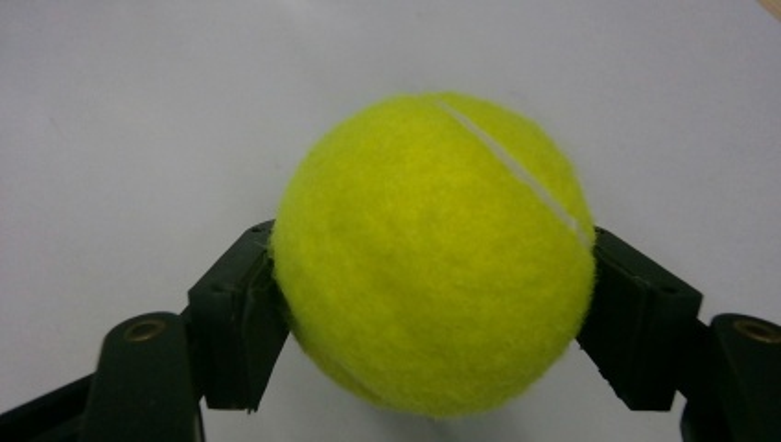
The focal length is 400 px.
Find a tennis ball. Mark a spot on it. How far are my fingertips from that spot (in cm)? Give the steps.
Where the fingertips would meet: at (421, 244), depth ≈ 11.2 cm
Tennis ball: at (431, 234), depth ≈ 6.2 cm
Ahead = object depth - fingertip depth = 6.2 - 11.2 = -5.0 cm
Right of the fingertips ≈ -0.2 cm
Down from the fingertips ≈ -0.4 cm
Total distance = sqrt(ahead^2 + right^2 + down^2) = sqrt((-5.0)^2 + (-0.2)^2 + (-0.4)^2) = 5.0 cm
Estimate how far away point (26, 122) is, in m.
0.158
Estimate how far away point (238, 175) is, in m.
0.157
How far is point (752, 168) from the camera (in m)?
0.172
